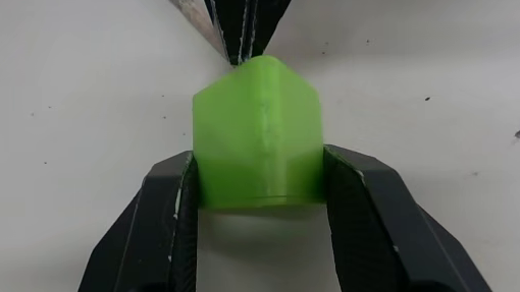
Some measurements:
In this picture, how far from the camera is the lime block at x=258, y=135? It's 0.077 m away.
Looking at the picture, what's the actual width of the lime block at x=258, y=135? About 0.030 m, judging by the image.
